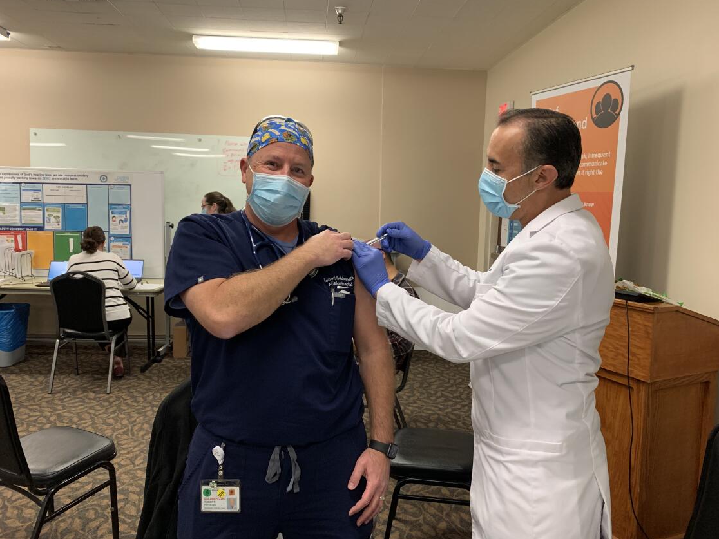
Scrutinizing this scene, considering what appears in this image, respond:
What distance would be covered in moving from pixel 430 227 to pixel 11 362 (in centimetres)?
414

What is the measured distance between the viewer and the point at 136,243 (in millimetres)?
4867

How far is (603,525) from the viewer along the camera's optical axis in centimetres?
123

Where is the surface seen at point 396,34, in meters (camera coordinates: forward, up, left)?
(4.13, 1.94, -0.31)

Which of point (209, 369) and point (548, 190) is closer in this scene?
point (209, 369)

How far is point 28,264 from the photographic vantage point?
188 inches

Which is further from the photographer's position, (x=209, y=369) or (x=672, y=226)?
(x=672, y=226)

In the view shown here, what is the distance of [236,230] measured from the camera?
118 cm

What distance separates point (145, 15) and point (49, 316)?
318 centimetres

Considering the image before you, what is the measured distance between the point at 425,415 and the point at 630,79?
7.98 ft

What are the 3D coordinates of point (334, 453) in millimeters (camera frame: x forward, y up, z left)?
(1104, -401, 55)

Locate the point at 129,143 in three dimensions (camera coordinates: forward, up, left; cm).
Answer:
(506, 127, 231)

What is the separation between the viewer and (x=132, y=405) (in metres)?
3.69

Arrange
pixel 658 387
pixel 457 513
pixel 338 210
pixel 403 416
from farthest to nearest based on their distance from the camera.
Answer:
pixel 338 210 → pixel 403 416 → pixel 457 513 → pixel 658 387

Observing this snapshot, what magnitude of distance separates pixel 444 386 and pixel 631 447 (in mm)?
2281

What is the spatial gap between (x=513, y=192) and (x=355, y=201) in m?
3.96

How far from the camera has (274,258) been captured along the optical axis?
119 centimetres

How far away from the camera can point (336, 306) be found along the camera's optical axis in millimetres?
1157

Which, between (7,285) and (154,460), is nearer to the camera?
(154,460)

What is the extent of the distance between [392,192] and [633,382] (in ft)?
11.8

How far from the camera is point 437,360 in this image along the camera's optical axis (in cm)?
492

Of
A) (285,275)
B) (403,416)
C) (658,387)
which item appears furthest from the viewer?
(403,416)

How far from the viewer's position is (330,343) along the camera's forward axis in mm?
1122
